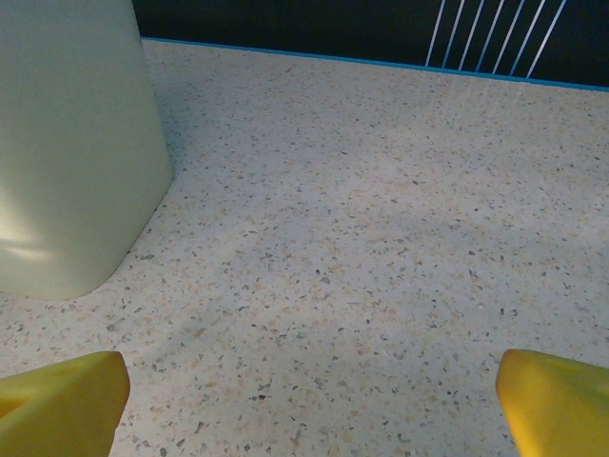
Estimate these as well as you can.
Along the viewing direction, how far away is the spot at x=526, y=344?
183 millimeters.

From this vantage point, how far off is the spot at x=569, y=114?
334 millimeters.

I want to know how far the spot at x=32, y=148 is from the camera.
139 millimeters.

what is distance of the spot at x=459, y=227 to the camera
235 millimeters.

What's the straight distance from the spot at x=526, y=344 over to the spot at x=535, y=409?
121 millimeters.

